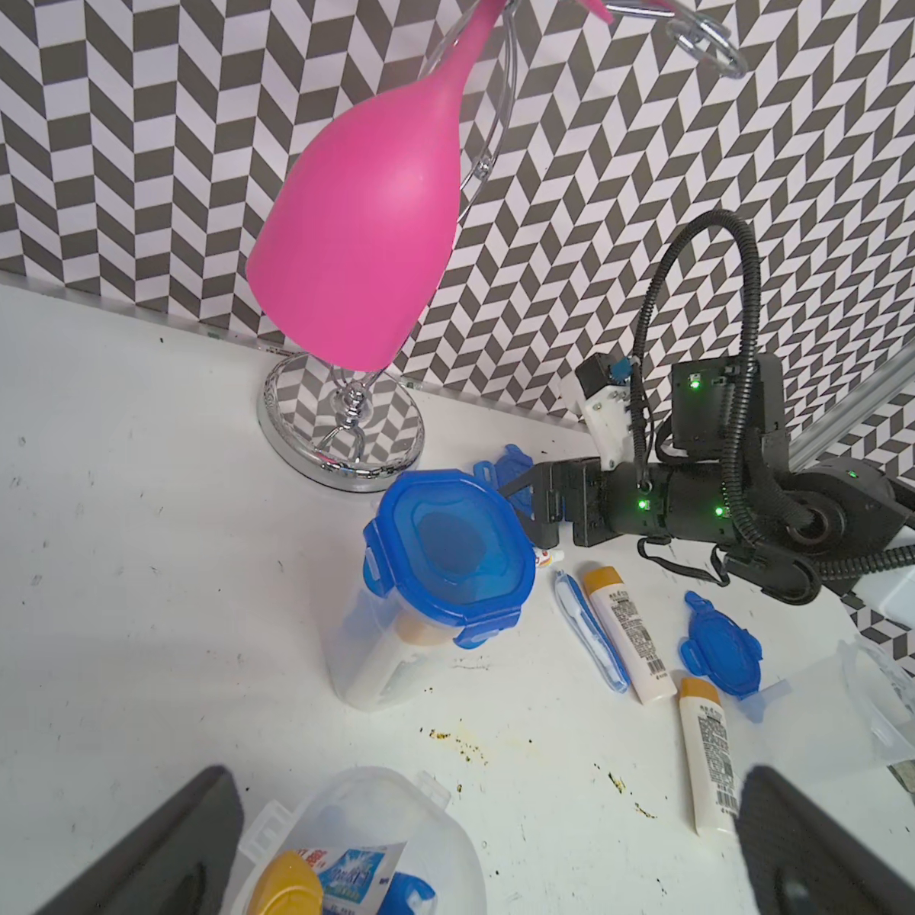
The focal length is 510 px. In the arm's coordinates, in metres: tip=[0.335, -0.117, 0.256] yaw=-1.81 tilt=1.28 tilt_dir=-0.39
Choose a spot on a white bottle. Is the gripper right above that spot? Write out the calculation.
White bottle: at (614, 608)
Spot straight below the gripper: (311, 891)
Gap right in the image ≈ 0.254 m
Gap up in the image ≈ 0.226 m
Image right, in the arm's axes = (cos(yaw), sin(yaw)) = (cos(-1.81), sin(-1.81)) = (-0.237, -0.972)
Image up, in the arm's axes = (-sin(yaw), cos(yaw)) = (0.972, -0.237)
Move = gap right × image right + gap up × image up = 0.254 × (-0.237, -0.972) + 0.226 × (0.972, -0.237) = (0.159, -0.300) m
Target = tip + move = (0.335, -0.117) + (0.159, -0.300) = (0.494, -0.417) m
Distance to move = √(0.159² + (-0.300)²) = 0.340 m
Lined up (within 0.02 m)? 0.340 ≥ 0.02, so no
